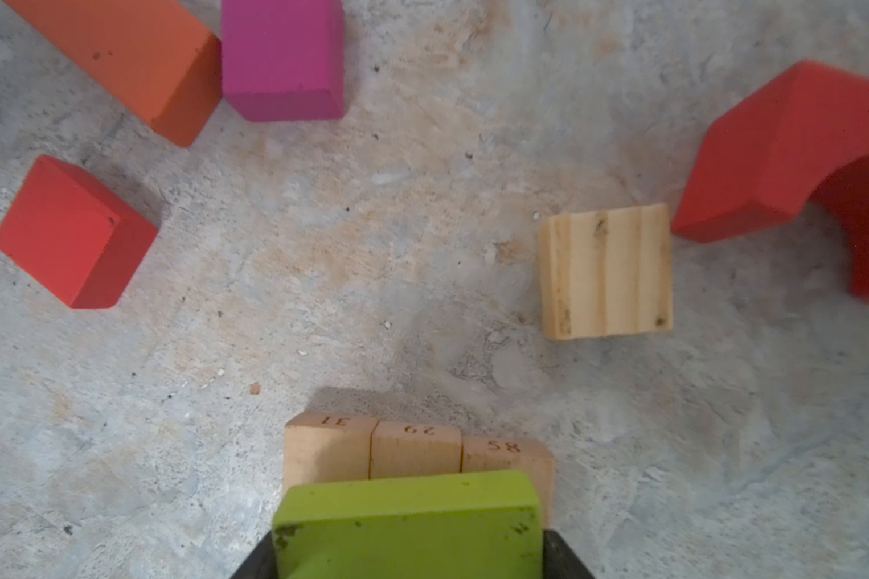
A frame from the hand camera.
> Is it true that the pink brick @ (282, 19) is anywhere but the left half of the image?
no
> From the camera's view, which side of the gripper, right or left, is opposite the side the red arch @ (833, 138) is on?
left
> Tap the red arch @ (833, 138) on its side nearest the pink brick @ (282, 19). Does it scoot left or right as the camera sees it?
right
